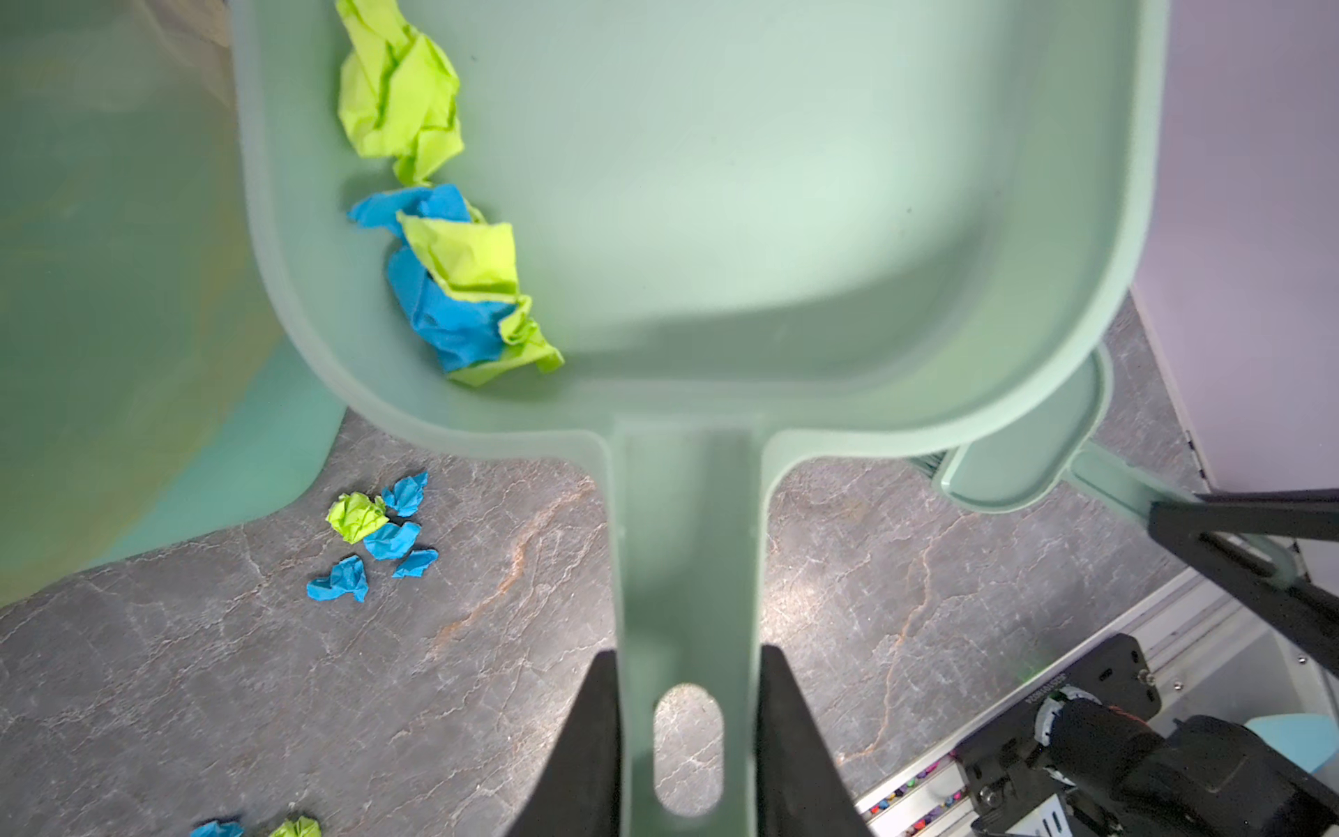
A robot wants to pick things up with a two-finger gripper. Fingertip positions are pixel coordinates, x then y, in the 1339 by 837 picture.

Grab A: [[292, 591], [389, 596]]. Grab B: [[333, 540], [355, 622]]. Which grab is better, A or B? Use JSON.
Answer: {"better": "A", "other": "slips"}

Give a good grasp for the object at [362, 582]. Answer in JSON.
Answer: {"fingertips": [[300, 575], [386, 587]]}

